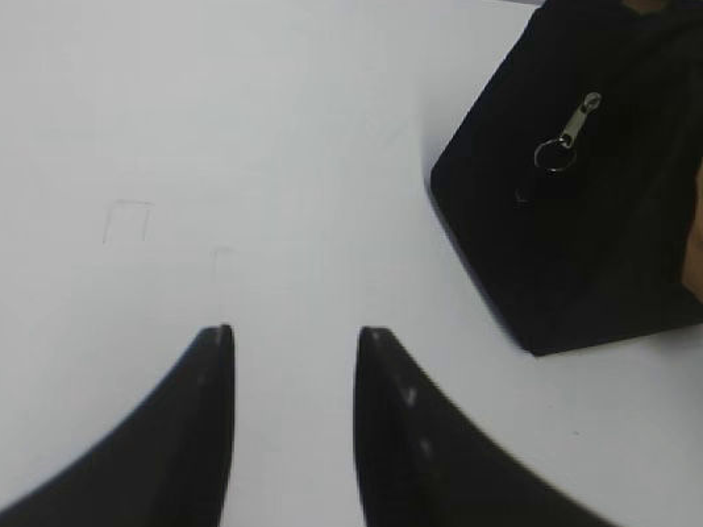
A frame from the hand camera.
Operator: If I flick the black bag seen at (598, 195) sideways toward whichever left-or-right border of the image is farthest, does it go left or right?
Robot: left
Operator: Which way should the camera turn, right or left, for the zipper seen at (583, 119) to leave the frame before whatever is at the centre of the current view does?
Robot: left
